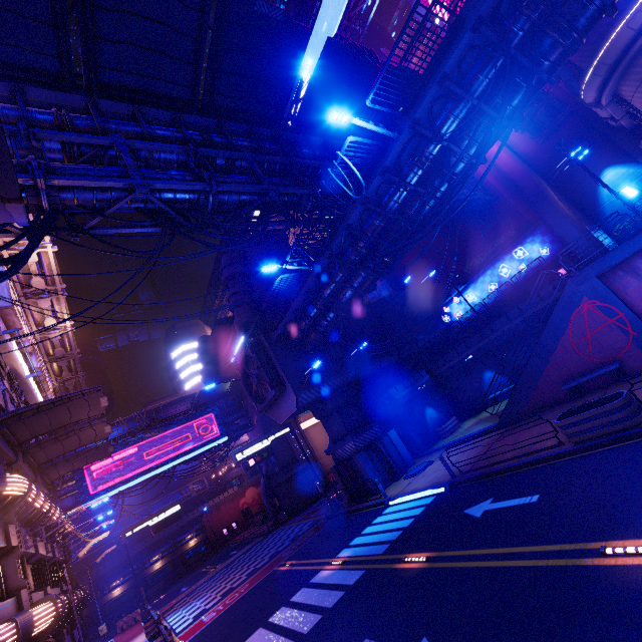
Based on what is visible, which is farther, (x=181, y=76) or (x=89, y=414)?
(x=89, y=414)

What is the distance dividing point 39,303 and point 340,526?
2681cm

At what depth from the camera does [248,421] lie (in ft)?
132

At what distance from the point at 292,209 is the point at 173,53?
7.22 m

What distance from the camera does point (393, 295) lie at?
3288cm

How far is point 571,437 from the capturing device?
1067 centimetres

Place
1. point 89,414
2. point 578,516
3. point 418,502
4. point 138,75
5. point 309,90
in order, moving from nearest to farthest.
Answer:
point 578,516 < point 138,75 < point 418,502 < point 309,90 < point 89,414

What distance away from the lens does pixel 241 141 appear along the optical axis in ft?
49.2

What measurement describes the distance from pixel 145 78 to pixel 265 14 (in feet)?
17.5

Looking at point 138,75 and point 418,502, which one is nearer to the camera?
point 138,75

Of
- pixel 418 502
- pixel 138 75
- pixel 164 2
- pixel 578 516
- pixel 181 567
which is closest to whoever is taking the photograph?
pixel 578 516

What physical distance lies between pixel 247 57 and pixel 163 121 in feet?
14.8

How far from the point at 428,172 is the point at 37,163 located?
13.8 meters

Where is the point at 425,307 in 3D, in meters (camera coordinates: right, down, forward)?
(11.16, -1.44, 34.19)

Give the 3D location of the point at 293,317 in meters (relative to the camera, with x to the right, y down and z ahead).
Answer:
(-1.85, -0.23, 21.48)

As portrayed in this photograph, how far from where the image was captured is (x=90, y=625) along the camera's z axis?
38000mm

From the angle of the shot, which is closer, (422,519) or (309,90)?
(422,519)

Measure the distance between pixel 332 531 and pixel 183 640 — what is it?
9.20 meters

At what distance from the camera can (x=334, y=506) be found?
2322cm

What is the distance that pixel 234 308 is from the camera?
3075 centimetres

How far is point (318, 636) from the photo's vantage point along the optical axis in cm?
934

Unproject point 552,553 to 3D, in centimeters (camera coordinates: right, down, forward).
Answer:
(500, 502, 695)

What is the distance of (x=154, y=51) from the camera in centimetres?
1191
